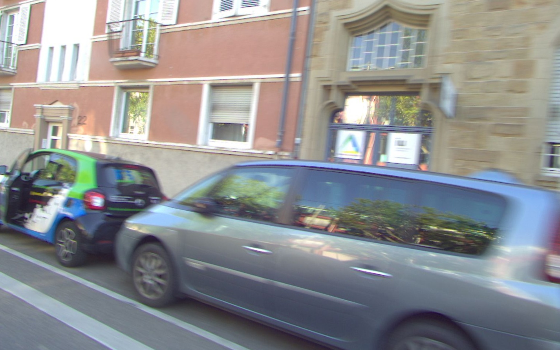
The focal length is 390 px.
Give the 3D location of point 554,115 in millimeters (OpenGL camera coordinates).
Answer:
(4502, 948, -6486)

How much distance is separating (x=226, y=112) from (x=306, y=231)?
22.8 ft

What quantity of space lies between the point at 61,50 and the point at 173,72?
592 cm

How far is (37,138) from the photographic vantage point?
13.7 metres

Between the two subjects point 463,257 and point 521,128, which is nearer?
point 463,257

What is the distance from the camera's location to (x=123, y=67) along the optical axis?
11323mm

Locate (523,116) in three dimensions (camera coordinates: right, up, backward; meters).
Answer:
(3.97, 0.92, -6.44)

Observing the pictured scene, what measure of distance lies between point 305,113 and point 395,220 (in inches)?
231

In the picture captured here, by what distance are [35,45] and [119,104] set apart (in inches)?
215

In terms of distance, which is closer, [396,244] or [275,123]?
[396,244]

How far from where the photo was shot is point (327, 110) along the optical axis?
835 centimetres

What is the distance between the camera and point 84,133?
40.9ft

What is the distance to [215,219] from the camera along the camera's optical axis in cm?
377

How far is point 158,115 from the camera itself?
1075cm

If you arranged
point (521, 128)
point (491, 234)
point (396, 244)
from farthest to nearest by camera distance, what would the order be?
1. point (521, 128)
2. point (396, 244)
3. point (491, 234)

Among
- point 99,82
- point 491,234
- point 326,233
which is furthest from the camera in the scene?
point 99,82

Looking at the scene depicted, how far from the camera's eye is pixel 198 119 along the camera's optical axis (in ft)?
32.8

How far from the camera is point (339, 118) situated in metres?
9.42

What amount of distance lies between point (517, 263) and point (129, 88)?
37.1ft

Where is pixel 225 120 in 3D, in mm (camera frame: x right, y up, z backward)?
(-1395, 1331, -9759)

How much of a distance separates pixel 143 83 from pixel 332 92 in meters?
5.77

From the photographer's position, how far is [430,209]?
2.77m

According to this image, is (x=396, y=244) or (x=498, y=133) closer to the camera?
(x=396, y=244)
